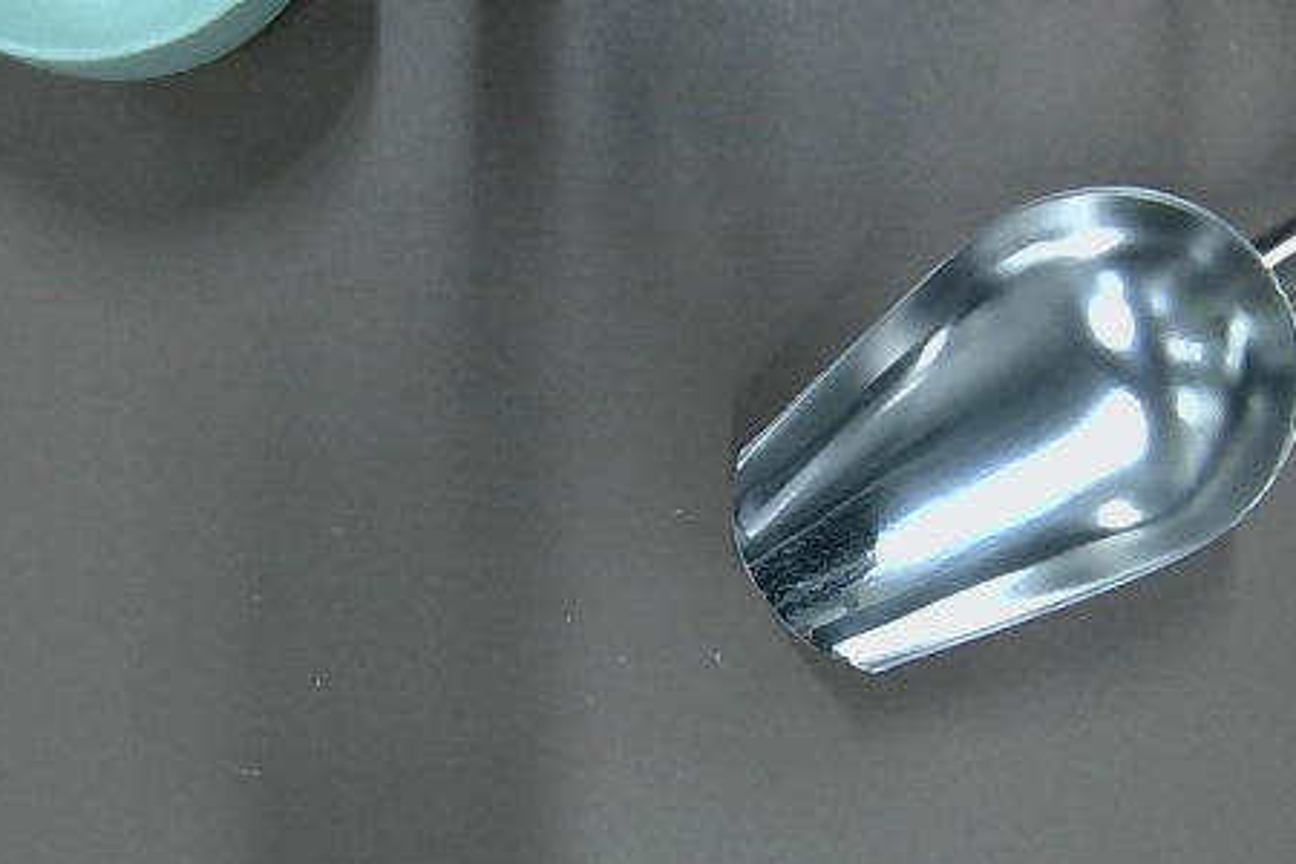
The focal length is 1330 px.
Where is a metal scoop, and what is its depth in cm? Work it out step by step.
Position in the image: (1075, 404)
Edges: (1073, 193), (1208, 539)
Size in pixels = √((1208 - 1073)² + (539 - 193)²) = 371 px
True size ≈ 9.6 cm
Depth = focal length × true size / size in pixels = 1330 × 9.6 / 371 = 34.4 cm
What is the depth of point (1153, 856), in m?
0.37
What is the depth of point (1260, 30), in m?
0.38
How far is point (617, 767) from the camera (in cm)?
37.9
